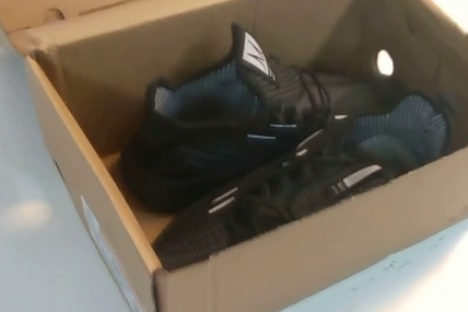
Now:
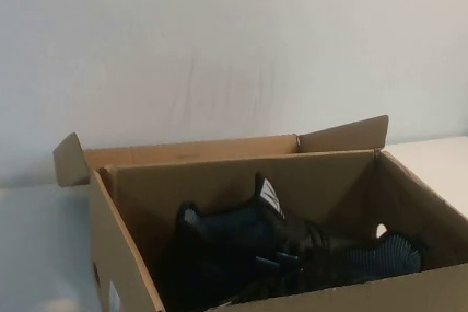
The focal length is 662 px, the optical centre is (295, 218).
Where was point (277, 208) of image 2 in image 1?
[265, 70]
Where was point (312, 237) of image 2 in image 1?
[308, 93]
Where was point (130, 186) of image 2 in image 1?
[77, 63]
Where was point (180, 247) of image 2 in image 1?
[155, 136]
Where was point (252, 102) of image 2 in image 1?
out of view
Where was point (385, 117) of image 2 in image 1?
out of view
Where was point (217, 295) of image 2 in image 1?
[207, 184]
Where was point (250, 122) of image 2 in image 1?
out of view
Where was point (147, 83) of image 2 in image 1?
out of view
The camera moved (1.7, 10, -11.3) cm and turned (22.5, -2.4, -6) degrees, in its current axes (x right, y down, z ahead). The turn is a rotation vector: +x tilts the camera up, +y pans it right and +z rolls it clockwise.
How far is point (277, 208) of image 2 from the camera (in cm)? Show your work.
Match in image 1: (265, 70)
Lens distortion: small
Corrected for the turn = (265, 70) rotated by (-22.5, 2.4, 6) degrees = (295, 332)
Shift in y = 332 - 208 = 124 px
Pixels from centre = 332 - 218 = 114 px
Depth = (focal length * move down - pixels from centre * move ahead) / shift = (662 * 10 - 114 * (-11.3)) / 124 = (6620 - (-1288.2)) / 124 = 7908.2 / 124 = 63.8 cm
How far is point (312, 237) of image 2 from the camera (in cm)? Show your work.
Match in image 1: (308, 93)
Lens distortion: small
Corrected for the turn = (308, 93) rotated by (-22.5, 2.4, 6) degrees = (335, 360)
Shift in y = 360 - 237 = 123 px
Pixels from centre = 360 - 218 = 142 px
Depth = (focal length * move down - pixels from centre * move ahead) / shift = (662 * 10 - 142 * (-11.3)) / 123 = (6620 - (-1604.6)) / 123 = 8224.6 / 123 = 66.9 cm
